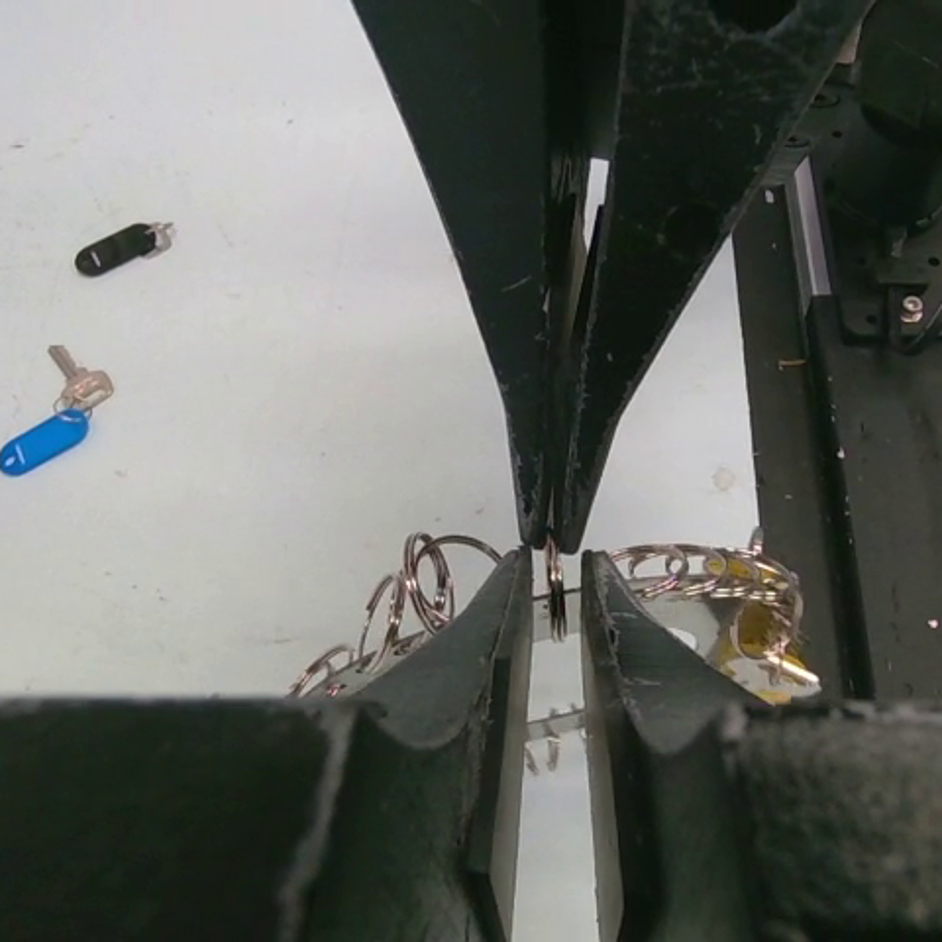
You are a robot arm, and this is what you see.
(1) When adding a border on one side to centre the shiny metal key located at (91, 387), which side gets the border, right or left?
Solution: left
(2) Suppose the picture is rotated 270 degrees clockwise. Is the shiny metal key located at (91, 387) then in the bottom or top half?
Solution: bottom
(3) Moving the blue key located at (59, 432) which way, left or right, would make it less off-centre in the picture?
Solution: right
